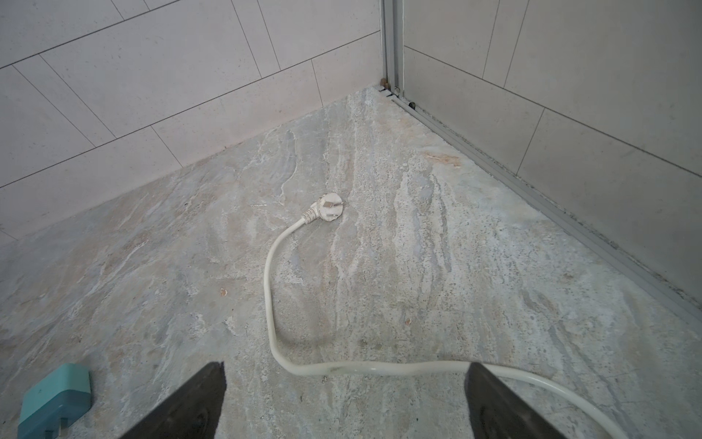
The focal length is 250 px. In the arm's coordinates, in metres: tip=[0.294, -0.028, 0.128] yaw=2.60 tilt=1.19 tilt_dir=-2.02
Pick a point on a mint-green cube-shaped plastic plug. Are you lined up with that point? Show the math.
Mint-green cube-shaped plastic plug: at (57, 401)
Spot straight below the gripper: (373, 418)
Offset right in the image ≈ -0.277 m
Offset up in the image ≈ 0.019 m
Image right, in the arm's axes = (cos(yaw), sin(yaw)) = (cos(2.60), sin(2.60)) = (-0.857, 0.516)
Image up, in the arm's axes = (-sin(yaw), cos(yaw)) = (-0.516, -0.857)
Move = offset right * image right + offset up * image up = -0.277 * (-0.857, 0.516) + 0.019 * (-0.516, -0.857) = (0.228, -0.159) m
New position = tip + move = (0.294, -0.028) + (0.228, -0.159) = (0.522, -0.187) m
Length of the move = sqrt(0.228^2 + (-0.159)^2) = 0.278 m
Lined up (within 0.02 m)? 0.278 >= 0.02, so no
